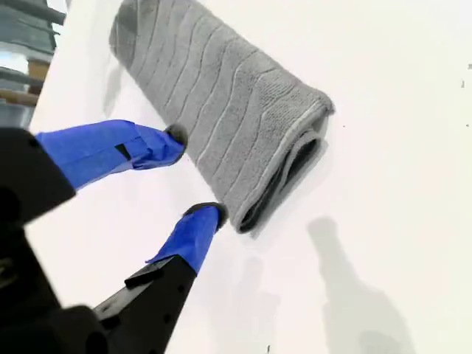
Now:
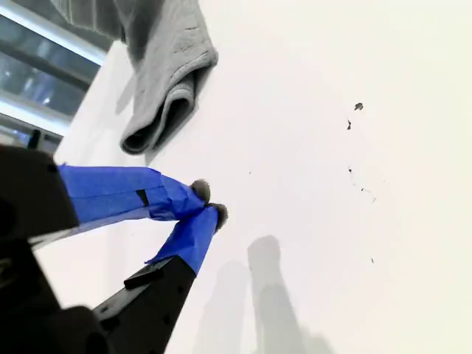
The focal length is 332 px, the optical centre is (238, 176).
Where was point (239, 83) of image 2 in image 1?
[323, 42]
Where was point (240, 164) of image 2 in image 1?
[342, 126]
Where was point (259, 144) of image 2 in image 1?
[362, 107]
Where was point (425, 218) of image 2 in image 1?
out of view
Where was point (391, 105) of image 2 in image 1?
out of view
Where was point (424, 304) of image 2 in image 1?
out of view
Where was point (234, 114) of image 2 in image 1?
[322, 75]
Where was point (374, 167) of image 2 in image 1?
out of view
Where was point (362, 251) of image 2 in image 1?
out of view
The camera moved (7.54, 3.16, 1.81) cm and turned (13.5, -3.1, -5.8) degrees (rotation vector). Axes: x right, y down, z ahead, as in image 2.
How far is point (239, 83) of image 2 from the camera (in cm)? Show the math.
In image 1: (323, 42)
Lens distortion: small
With the camera's turn undone = (323, 42) rotated by (-13.5, 3.1, 5.8) degrees = (345, 135)
Shift in x = 345 - 239 = 106 px
Pixels from centre = 345 - 238 = 107 px
Depth = (focal length · move right - pixels from centre · move ahead) / shift = (332 · 7.54 - 107 · 1.81) / 106 = (2503.28 - 193.67) / 106 = 2309.61 / 106 = 21.8 cm
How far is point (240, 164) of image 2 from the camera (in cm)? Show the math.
In image 1: (342, 126)
Lens distortion: small
With the camera's turn undone = (342, 126) rotated by (-13.5, 3.1, 5.8) degrees = (362, 216)
Shift in x = 362 - 240 = 122 px
Pixels from centre = 362 - 238 = 124 px
Depth = (focal length · move right - pixels from centre · move ahead) / shift = (332 · 7.54 - 124 · 1.81) / 122 = (2503.28 - 224.44) / 122 = 2278.84 / 122 = 18.7 cm
